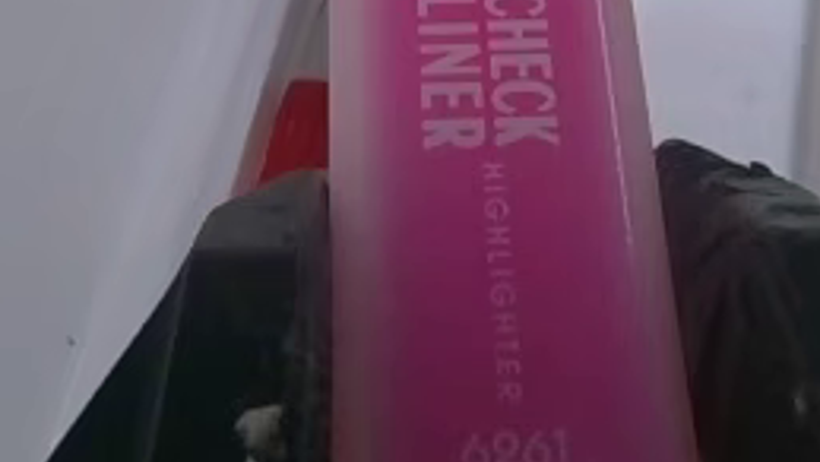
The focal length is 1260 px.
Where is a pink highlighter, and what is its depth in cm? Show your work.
Position in the image: (504, 194)
Endpoints: (330, 160), (653, 158)
Size in the image = √((653 − 330)² + (160 − 158)²) = 323 px
Physical size ≈ 2.4 cm
Distance = focal length × physical size / size in the image = 1260 × 2.4 / 323 = 9.4 cm
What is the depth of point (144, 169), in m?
0.17
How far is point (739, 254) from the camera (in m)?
0.08
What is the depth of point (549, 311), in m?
0.09
